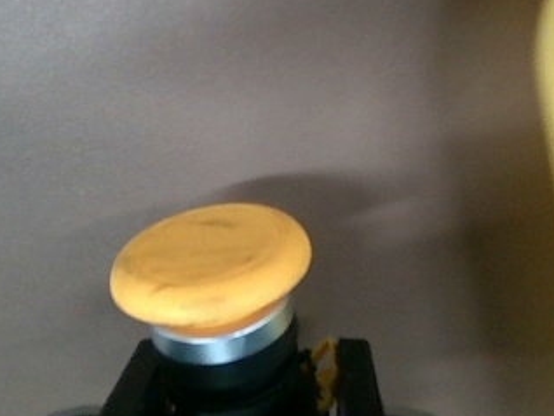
For the surface at <14, 413> and the surface at <450, 127>, whose distance to the camera is larger? -> The surface at <14, 413>.
Compute the depth of the surface at <47, 321> in camera coordinates. No need to be exact. -> I'd estimate 19 cm.
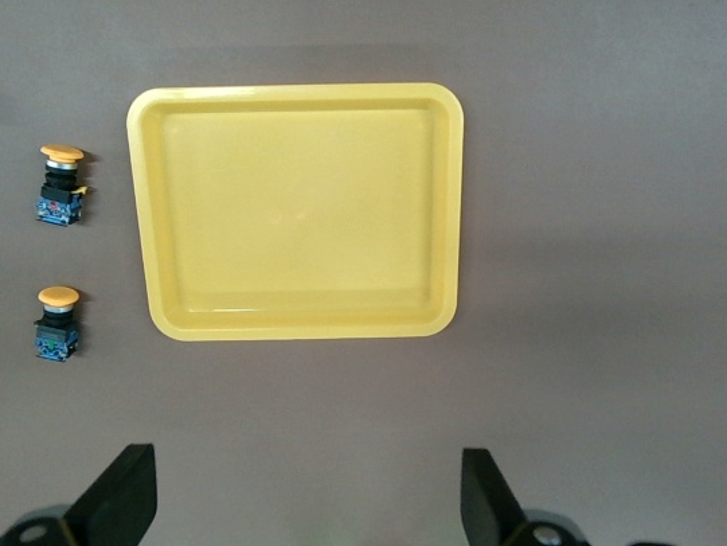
For the surface at <211, 104> and the surface at <43, 498>, whose distance to the camera is larger? -> The surface at <43, 498>.
Compute the depth of the surface at <46, 373> in camera coordinates. No need to be exact. -> I'd estimate 60 cm.
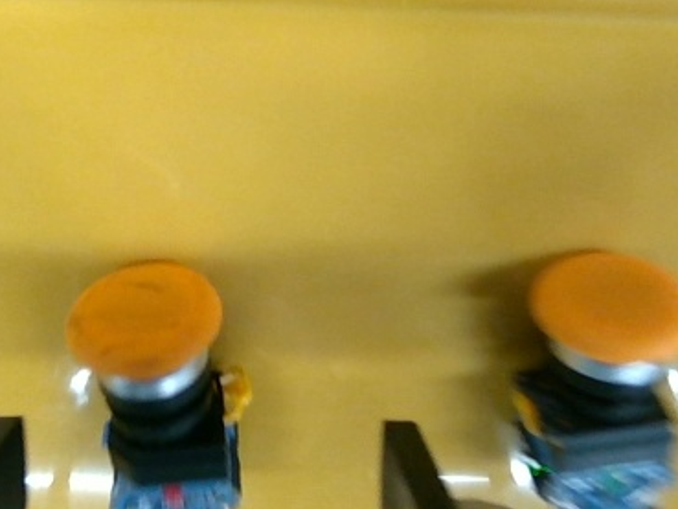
For the surface at <357, 263> and the surface at <509, 394>, whose distance to the camera is larger? -> The surface at <509, 394>.
Compute the depth of the surface at <96, 304> in camera coordinates. No need to be exact. -> I'd estimate 18 cm.
